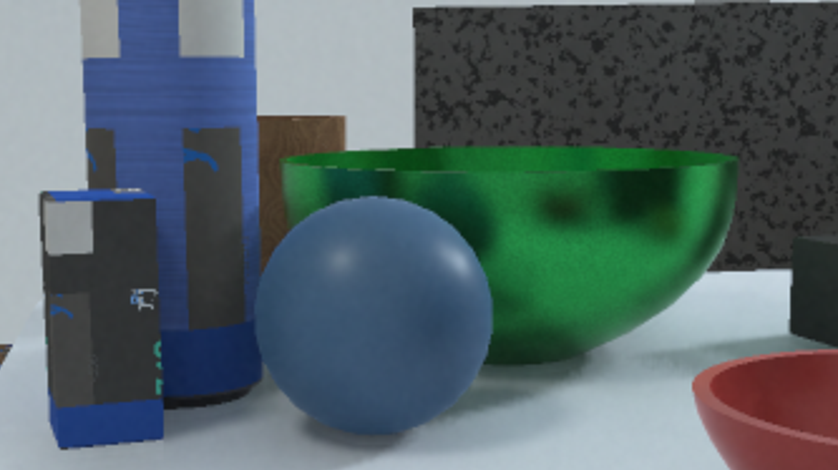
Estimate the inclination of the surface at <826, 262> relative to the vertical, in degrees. 0
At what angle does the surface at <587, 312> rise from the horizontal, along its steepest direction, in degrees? 45
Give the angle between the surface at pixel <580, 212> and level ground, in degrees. 84
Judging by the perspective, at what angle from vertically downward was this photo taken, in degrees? 83
